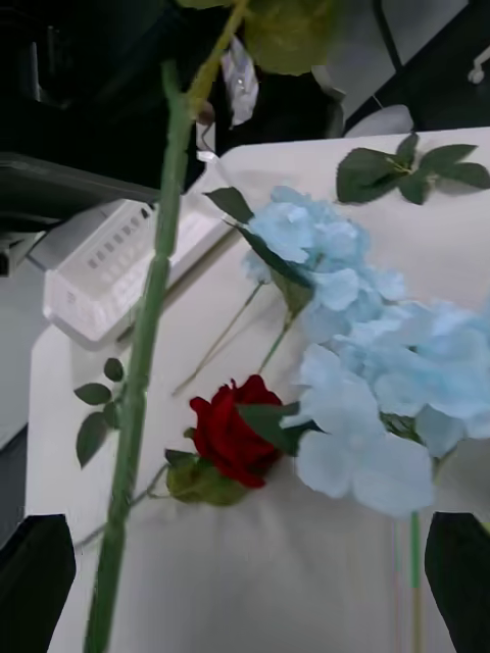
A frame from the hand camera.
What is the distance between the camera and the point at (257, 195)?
28.7 inches
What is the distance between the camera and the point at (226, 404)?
12.3 inches
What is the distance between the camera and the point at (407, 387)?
7.1 inches
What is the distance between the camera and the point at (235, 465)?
12.1 inches
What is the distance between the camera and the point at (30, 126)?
5.1 inches
